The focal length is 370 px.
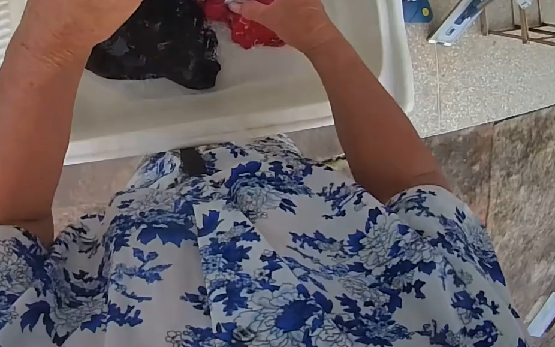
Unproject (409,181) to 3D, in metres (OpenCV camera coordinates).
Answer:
(0.143, 0.012, 0.380)

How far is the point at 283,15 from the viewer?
0.39 m

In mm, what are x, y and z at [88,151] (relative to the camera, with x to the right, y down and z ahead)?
(-289, -30, 516)

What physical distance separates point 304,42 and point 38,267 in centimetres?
33.7

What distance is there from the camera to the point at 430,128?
4.935 feet

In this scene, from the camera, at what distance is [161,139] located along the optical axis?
559 millimetres

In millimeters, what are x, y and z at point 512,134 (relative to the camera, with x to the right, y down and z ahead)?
(1284, -137, 1683)

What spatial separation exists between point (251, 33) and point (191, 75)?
13.6 cm

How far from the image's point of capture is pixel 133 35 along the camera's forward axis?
543 mm

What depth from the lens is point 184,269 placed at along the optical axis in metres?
0.24

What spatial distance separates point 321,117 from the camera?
0.57 metres

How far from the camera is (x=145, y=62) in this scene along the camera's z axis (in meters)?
0.58

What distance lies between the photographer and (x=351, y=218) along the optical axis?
31.6 centimetres

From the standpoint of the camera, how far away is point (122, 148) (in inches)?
21.52
